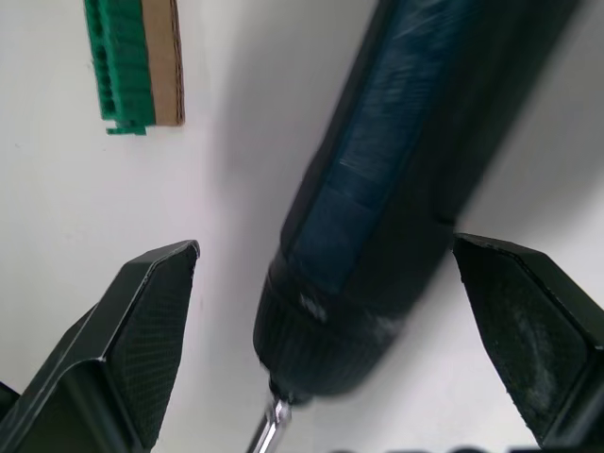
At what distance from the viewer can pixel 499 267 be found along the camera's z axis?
0.260 feet

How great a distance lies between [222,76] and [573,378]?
125mm

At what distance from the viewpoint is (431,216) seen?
80mm

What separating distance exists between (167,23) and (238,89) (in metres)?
0.035

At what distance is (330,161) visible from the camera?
0.081 meters

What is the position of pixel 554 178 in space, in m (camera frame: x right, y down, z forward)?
(0.062, -0.011, 0.090)

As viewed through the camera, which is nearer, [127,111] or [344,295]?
[344,295]

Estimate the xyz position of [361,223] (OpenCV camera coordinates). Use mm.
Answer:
(13, 0, 80)

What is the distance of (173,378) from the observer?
0.267 feet

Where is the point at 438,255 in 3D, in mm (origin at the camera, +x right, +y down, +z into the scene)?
(31, 7, 85)

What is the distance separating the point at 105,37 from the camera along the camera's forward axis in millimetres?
115

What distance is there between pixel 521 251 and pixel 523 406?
0.030 meters

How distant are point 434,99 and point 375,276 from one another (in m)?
0.039

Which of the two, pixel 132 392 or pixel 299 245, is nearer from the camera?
pixel 132 392

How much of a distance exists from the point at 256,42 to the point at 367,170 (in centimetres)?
6.9

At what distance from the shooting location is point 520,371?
0.238 ft

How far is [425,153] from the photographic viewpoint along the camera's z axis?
0.075 metres

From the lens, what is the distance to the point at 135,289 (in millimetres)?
69

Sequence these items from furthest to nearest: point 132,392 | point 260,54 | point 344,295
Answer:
point 260,54 > point 344,295 > point 132,392

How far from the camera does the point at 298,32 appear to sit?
4.38 inches

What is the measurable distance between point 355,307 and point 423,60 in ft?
0.177

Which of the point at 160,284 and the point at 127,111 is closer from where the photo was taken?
the point at 160,284

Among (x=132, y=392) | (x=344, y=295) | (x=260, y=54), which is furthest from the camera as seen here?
(x=260, y=54)
